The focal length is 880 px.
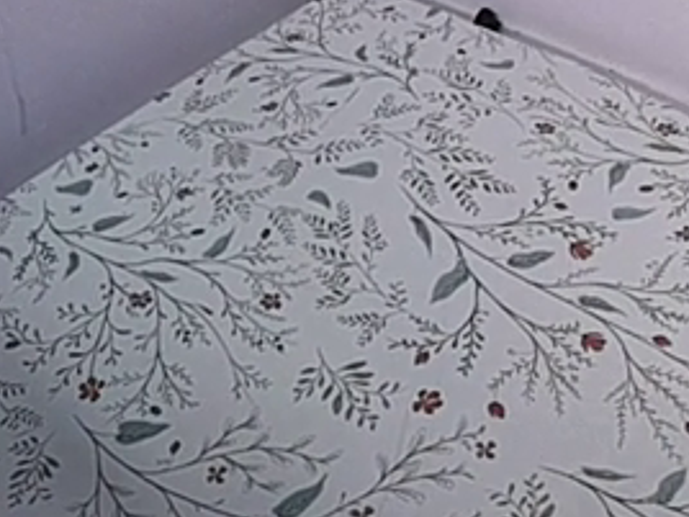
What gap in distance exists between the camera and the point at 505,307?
1.734ft

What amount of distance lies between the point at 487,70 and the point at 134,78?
1.081ft

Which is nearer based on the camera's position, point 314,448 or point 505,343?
point 314,448

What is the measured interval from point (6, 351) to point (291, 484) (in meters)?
0.23

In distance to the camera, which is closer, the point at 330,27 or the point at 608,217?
the point at 608,217

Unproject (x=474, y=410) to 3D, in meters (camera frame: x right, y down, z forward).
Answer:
(0.073, 0.083, 0.479)

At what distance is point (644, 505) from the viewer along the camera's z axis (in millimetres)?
423

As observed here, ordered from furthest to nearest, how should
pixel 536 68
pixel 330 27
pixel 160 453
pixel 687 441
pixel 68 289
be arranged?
pixel 330 27 > pixel 536 68 > pixel 68 289 > pixel 160 453 > pixel 687 441

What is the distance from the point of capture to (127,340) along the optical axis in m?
0.55

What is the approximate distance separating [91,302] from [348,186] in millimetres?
198

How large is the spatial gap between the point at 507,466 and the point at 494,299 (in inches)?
4.63

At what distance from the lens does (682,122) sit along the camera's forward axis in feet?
2.06

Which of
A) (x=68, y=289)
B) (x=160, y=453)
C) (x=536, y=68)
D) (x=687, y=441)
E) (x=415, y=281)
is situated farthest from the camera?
(x=536, y=68)

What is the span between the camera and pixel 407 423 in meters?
0.48

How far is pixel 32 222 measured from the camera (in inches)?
25.75

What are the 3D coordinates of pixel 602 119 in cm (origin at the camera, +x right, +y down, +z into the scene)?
(19.6, -10.5, 64.2)

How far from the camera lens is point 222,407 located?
504mm

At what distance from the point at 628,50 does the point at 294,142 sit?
0.927ft

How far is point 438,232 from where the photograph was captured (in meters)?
0.58

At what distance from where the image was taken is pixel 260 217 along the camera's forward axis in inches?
24.30

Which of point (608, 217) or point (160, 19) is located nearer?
point (608, 217)

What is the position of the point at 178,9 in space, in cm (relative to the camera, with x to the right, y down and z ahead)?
(-15.3, -23.9, 80.4)

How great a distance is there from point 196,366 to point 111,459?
7.9 cm
